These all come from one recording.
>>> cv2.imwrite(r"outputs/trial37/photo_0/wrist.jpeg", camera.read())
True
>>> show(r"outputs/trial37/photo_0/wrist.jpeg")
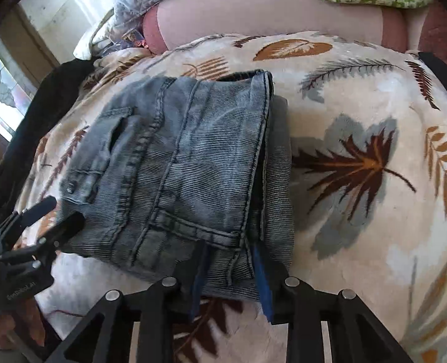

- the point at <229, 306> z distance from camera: 4.5 inches
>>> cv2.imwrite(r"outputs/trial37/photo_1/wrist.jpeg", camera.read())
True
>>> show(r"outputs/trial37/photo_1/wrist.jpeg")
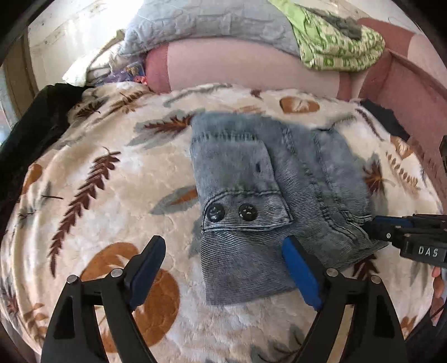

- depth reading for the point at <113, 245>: 6.1 inches
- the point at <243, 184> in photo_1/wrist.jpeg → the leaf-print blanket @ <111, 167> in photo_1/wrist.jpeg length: 8.5 inches
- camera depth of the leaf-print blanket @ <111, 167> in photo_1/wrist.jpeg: 9.1 inches
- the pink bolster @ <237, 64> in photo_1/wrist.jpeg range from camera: 17.1 inches
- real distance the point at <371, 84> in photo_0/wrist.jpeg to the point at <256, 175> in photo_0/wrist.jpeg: 9.5 inches
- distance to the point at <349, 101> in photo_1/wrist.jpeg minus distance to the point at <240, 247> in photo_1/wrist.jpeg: 15.1 inches
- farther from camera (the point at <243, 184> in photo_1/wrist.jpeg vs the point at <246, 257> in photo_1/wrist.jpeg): the point at <243, 184> in photo_1/wrist.jpeg
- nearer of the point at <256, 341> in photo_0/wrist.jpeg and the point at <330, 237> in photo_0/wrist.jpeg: the point at <256, 341> in photo_0/wrist.jpeg
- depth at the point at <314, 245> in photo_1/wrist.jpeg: 4.6 inches
